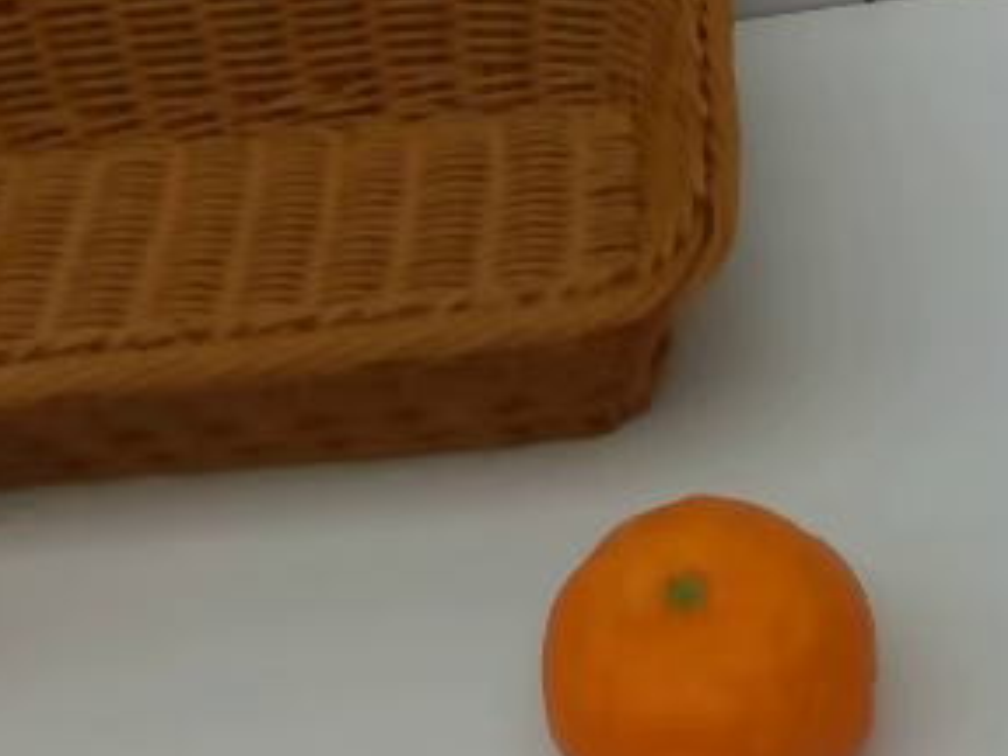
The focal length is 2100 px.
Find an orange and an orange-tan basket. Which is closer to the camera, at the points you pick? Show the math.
Orange: pixel (708, 666), depth: about 42.3 cm
Orange-tan basket: pixel (187, 386), depth: about 49.4 cm
Depths: 42.3 < 49.4
Closer: orange
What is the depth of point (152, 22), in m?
0.633
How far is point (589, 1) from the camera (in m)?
0.627
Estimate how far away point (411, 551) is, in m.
0.529
